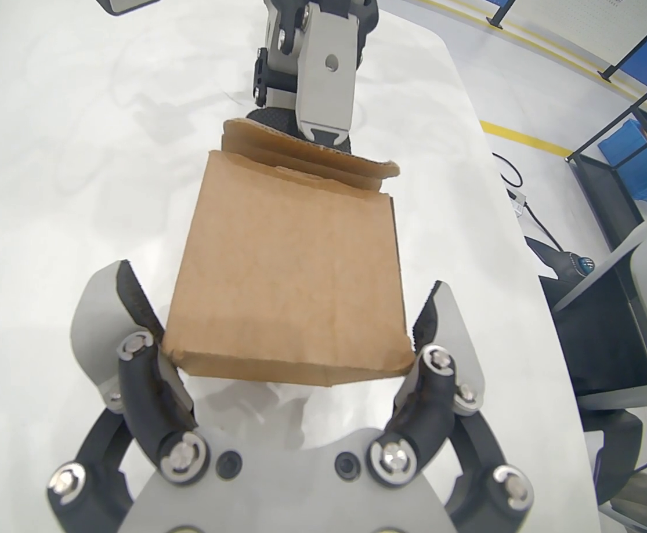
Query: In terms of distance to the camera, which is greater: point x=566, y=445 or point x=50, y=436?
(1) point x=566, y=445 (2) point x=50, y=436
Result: 1
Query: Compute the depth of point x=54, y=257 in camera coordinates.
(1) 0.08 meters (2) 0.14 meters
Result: 2
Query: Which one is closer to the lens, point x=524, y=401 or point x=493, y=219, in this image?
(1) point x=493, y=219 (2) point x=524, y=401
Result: 2
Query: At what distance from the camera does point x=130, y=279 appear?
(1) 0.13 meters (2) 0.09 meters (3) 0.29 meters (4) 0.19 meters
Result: 2
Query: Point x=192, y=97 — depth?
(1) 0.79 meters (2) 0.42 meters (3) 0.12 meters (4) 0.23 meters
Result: 4
